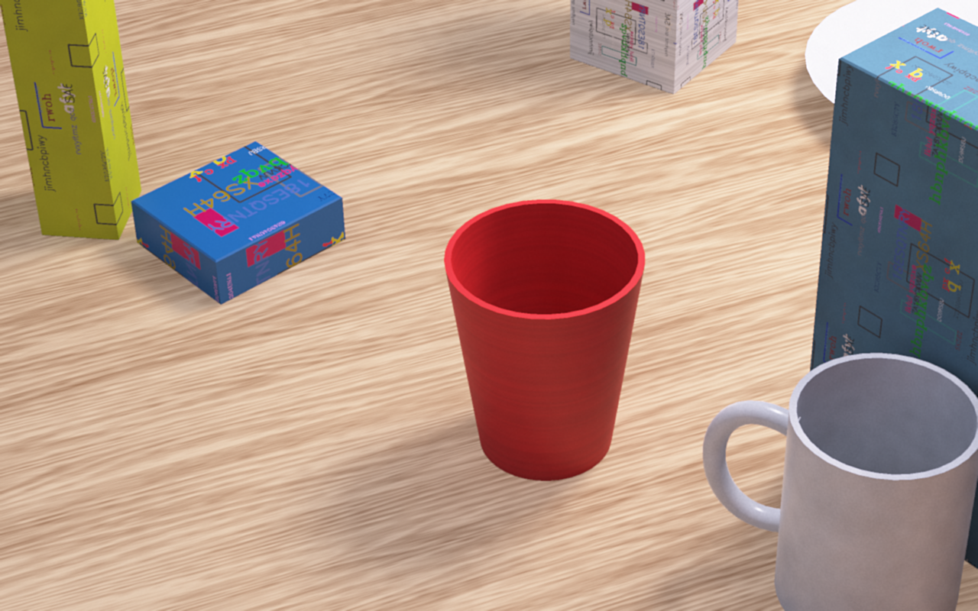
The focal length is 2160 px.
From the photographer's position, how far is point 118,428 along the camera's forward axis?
1005 mm

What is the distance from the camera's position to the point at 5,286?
1094 mm

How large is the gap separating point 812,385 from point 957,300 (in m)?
0.068

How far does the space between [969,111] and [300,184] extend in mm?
404

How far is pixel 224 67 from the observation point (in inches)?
49.49

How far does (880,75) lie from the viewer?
0.842 meters

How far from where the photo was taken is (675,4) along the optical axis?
1188 millimetres

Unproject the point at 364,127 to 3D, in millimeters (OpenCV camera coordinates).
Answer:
(-69, -99, 1203)

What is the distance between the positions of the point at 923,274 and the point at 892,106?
0.238ft

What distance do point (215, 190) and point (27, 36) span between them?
12.5 cm

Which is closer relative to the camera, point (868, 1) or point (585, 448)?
point (585, 448)

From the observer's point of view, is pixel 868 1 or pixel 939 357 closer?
pixel 939 357

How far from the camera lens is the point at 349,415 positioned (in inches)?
39.71

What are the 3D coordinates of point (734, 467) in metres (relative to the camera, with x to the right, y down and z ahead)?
(0.111, 0.073, 0.975)

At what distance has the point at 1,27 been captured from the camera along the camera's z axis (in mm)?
1299

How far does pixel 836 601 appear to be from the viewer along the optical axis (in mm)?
873

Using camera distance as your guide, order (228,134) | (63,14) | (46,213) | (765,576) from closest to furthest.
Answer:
(765,576) < (63,14) < (46,213) < (228,134)
